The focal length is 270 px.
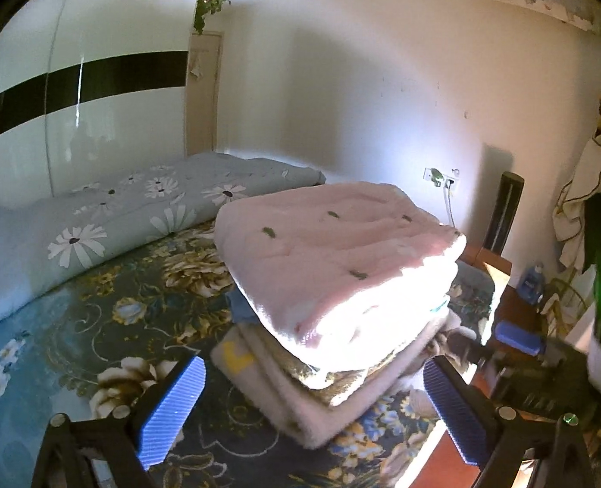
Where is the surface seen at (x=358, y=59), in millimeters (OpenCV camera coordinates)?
(415, -1427, 1658)

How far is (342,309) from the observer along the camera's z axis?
18.2 cm

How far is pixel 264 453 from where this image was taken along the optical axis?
225 mm

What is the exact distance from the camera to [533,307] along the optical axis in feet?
3.92

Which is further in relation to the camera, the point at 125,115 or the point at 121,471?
the point at 125,115

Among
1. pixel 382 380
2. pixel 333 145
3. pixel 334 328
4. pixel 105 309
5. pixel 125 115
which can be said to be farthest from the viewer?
pixel 333 145

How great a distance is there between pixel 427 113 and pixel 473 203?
0.67 m

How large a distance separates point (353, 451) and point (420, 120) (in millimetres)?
1870

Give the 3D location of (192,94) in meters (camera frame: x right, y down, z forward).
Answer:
(-1.225, -1.738, 2.551)

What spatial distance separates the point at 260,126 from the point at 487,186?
2138 millimetres

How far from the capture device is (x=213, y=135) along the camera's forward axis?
3.02 meters

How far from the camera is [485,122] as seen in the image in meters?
1.27

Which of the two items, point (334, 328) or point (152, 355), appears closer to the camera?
point (334, 328)

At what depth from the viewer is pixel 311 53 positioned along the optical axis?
1.88m

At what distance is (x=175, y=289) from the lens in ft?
1.54

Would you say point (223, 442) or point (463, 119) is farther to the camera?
point (463, 119)

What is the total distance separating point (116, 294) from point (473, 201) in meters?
1.87

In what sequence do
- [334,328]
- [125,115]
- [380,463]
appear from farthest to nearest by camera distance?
[125,115], [380,463], [334,328]

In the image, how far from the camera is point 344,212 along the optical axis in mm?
353

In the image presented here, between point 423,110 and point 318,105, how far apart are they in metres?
0.89

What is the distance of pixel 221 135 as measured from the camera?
3.02 m

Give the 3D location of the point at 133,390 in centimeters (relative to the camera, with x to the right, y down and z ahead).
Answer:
(-23.1, 18.9, 27.3)

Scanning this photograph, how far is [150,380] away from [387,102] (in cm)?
200.3
